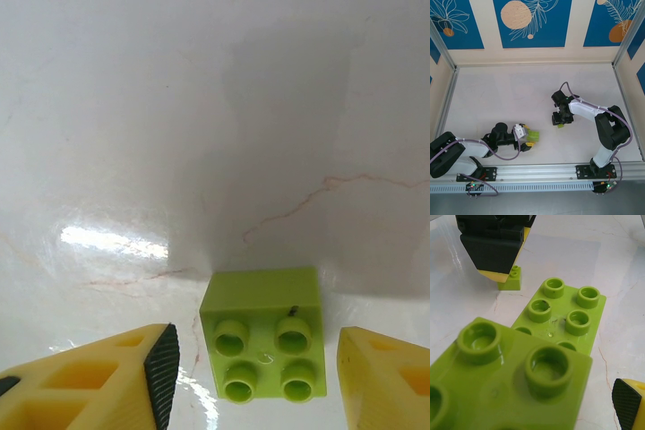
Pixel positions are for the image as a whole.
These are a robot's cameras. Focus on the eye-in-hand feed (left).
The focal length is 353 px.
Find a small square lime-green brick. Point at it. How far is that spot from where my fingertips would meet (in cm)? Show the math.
Where the fingertips would meet: pixel (256, 341), depth ≈ 9.4 cm
Small square lime-green brick: pixel (264, 332), depth ≈ 9.1 cm
Forward = object depth - fingertip depth = 9.1 - 9.4 = -0.3 cm
Right of the fingertips ≈ 0.2 cm
Down from the fingertips ≈ -0.3 cm
Straight-line distance = sqrt(forward^2 + right^2 + down^2) = sqrt((-0.3)^2 + 0.2^2 + (-0.3)^2) = 0.5 cm
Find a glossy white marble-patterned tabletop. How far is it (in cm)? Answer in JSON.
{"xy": [343, 107], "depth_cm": 8.8}
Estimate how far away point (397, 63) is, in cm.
8.3
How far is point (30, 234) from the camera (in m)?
0.11
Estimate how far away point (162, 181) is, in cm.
9.9
